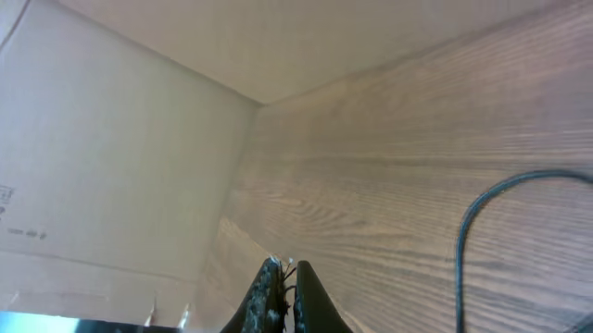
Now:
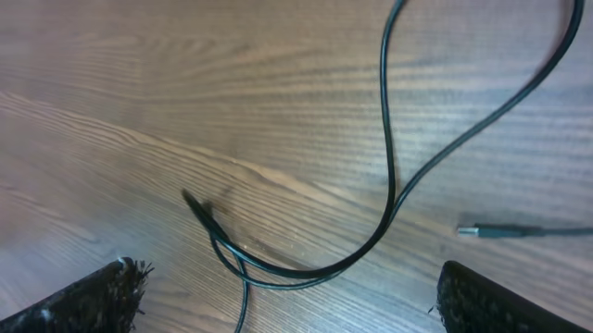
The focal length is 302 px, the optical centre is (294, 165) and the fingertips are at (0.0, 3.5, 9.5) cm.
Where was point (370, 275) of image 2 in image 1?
out of view
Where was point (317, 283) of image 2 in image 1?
out of view
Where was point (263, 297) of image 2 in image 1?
out of view
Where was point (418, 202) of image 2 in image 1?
out of view
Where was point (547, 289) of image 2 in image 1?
out of view
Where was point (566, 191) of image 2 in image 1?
out of view
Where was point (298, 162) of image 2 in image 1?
[391, 330]
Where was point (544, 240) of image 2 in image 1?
out of view
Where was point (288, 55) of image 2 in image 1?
[390, 235]
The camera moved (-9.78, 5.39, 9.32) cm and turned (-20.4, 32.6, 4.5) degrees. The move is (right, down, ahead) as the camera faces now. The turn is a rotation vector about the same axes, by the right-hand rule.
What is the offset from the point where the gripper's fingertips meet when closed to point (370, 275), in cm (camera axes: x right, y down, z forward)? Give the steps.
Same point in image 1: out of view, so can't triangulate
Estimated depth ~ 25.0 cm
Right of the camera = (x - centre x) * depth / focal length = (370 - 294) * 25.0 / 302 = 6.3 cm
Down from the camera = (y - centre y) * depth / focal length = (275 - 165) * 25.0 / 302 = 9.1 cm
From the fingertips = (right, down, depth) - fingertips = (6.3, 9.1, 25.0) - (0.0, 3.5, 9.5) = (6.3, 5.6, 15.5) cm
Would closing now pinch that exact spot? no
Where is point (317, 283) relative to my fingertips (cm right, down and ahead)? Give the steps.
Same point in image 1: out of view, so can't triangulate
Estimated depth ~ 26.9 cm
Right of the camera = (x - centre x) * depth / focal length = (317 - 294) * 26.9 / 302 = 2.0 cm
Down from the camera = (y - centre y) * depth / focal length = (283 - 165) * 26.9 / 302 = 10.5 cm
From the fingertips = (right, down, depth) - fingertips = (2.0, 10.5, 26.9) - (0.0, 3.5, 9.5) = (2.0, 7.0, 17.4) cm
Would closing now pinch that exact spot? no
